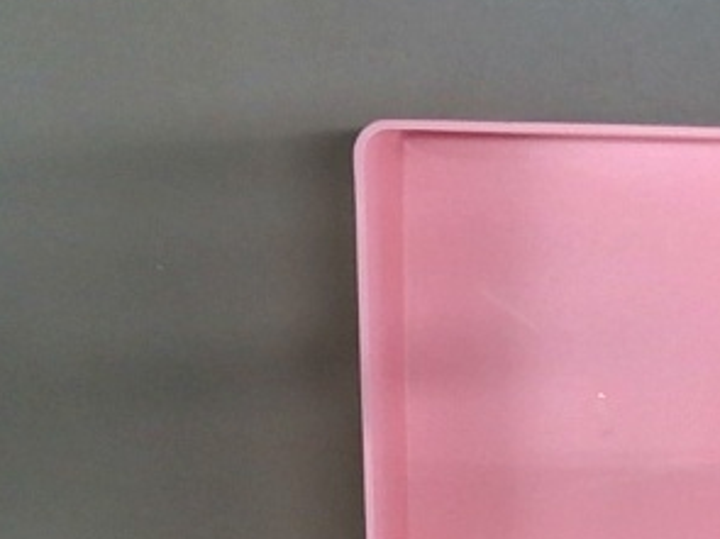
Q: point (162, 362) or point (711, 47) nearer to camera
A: Point (711, 47), it seems.
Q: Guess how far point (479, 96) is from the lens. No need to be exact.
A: Roughly 49 cm from the viewpoint.
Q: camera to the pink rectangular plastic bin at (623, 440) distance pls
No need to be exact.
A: 52 cm.
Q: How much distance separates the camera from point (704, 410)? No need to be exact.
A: Roughly 51 cm from the viewpoint.
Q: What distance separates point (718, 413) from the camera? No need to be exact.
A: 51 cm, roughly.
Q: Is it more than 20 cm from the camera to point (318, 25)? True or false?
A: True
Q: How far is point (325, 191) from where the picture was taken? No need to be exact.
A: I'd estimate 51 cm.
